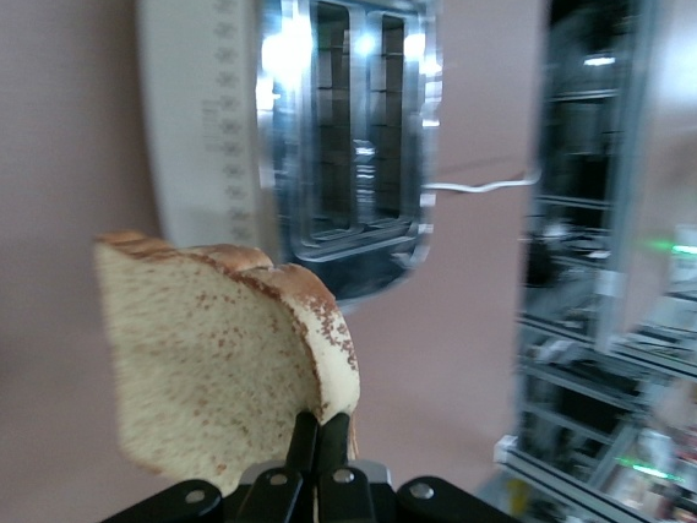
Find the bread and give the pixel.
(216, 375)
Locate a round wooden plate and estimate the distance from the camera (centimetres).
Round wooden plate not found.
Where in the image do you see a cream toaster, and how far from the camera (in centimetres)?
(326, 129), 30.2 cm
